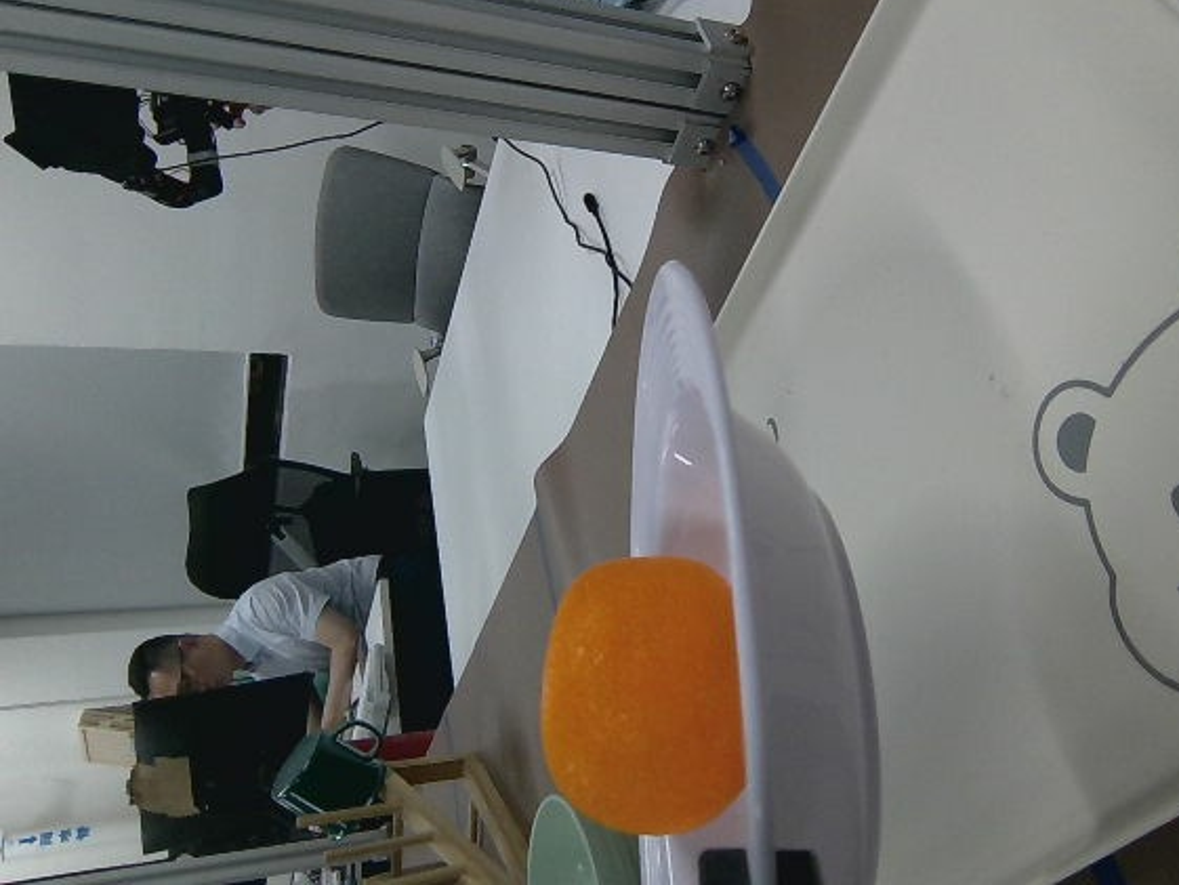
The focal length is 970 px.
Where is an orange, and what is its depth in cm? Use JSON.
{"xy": [642, 705], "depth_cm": 19.4}
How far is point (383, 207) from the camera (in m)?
2.350
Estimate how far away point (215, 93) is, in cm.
40.3
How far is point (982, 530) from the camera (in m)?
0.316
